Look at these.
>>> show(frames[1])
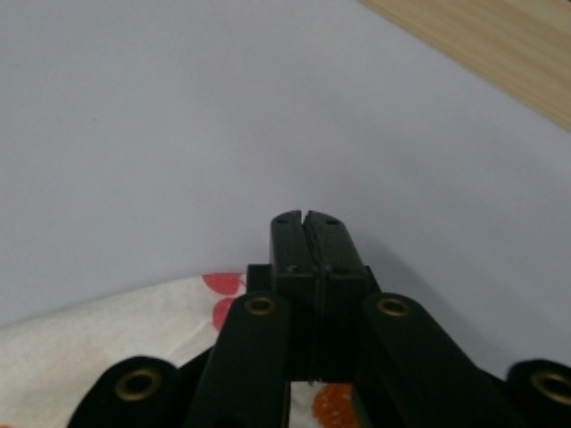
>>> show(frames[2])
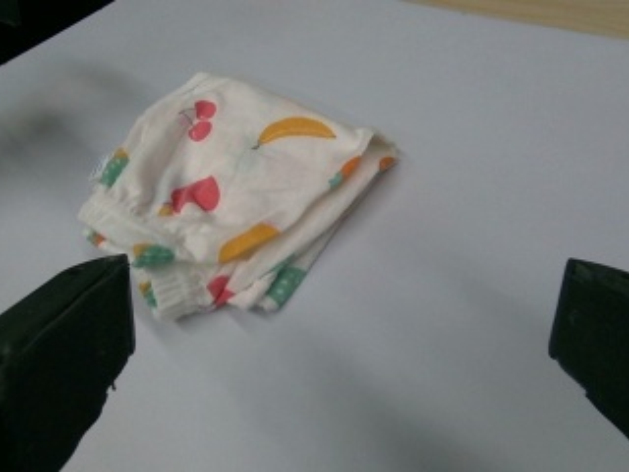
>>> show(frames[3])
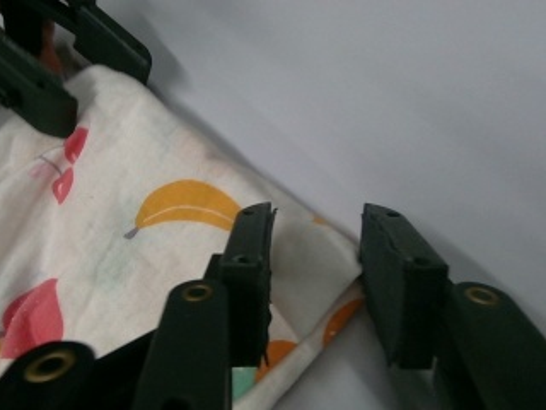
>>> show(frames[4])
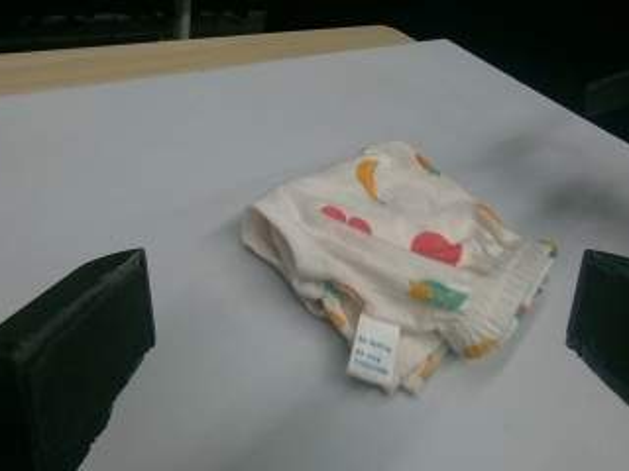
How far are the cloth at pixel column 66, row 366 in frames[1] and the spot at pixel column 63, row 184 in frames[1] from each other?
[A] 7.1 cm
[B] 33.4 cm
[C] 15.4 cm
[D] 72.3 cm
[A]
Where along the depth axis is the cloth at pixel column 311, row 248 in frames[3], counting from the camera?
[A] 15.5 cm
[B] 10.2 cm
[B]
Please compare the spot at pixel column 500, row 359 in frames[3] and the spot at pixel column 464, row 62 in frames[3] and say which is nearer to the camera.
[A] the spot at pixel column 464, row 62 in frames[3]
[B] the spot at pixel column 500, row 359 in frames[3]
[B]
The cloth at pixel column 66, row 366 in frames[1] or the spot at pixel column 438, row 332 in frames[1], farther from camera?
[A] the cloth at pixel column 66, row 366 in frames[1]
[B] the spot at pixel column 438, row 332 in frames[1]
[A]
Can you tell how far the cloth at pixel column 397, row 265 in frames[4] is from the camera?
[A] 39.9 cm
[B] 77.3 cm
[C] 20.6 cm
[C]
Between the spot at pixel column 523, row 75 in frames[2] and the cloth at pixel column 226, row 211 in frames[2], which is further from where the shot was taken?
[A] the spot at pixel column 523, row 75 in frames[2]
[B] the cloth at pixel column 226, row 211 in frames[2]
[A]
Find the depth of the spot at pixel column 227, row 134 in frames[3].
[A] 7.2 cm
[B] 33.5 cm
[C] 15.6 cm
[C]
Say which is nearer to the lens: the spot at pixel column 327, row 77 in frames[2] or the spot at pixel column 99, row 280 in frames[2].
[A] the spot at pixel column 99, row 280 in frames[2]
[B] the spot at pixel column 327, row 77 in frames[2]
[A]
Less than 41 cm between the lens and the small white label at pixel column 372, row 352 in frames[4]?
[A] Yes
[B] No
[A]
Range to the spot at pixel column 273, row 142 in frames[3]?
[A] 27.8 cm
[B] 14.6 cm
[B]
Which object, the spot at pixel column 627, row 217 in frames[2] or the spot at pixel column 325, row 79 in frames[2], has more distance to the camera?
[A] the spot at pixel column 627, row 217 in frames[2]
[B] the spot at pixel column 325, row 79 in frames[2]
[B]
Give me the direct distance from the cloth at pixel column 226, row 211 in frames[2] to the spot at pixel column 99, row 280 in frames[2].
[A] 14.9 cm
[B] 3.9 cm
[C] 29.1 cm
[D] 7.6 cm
[A]
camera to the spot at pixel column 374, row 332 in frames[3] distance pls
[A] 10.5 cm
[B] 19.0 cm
[A]
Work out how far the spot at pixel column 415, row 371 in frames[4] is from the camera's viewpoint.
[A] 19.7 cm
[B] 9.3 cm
[A]
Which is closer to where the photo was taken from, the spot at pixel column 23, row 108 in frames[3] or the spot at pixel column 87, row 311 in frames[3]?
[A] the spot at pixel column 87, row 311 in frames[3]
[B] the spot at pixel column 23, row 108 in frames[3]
[A]
